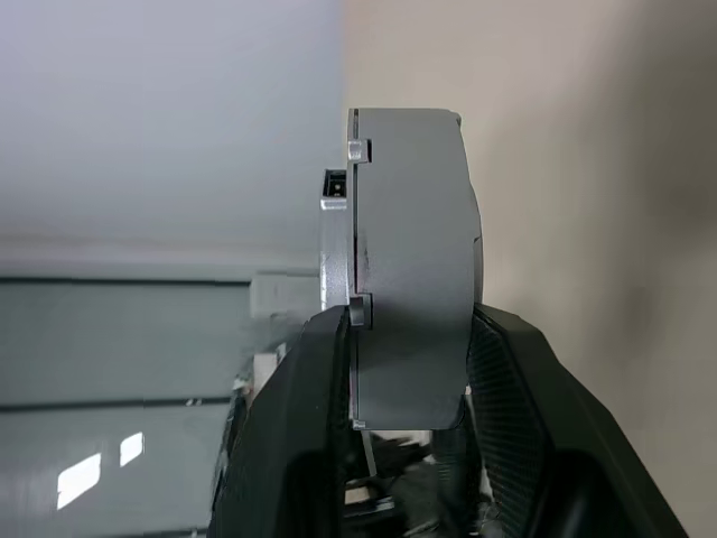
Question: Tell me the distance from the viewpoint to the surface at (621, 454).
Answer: Close to 62 mm.

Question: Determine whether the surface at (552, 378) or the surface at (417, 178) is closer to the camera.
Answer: The closer one is the surface at (552, 378).

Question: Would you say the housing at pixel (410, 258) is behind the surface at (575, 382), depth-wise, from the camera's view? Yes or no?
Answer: yes

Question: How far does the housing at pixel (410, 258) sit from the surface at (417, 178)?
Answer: ~19 mm

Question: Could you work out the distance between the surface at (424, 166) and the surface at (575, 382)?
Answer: My estimate is 54 mm.

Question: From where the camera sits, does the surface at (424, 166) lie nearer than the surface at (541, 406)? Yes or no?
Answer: no

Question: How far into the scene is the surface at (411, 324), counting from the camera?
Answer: Its depth is about 90 mm.

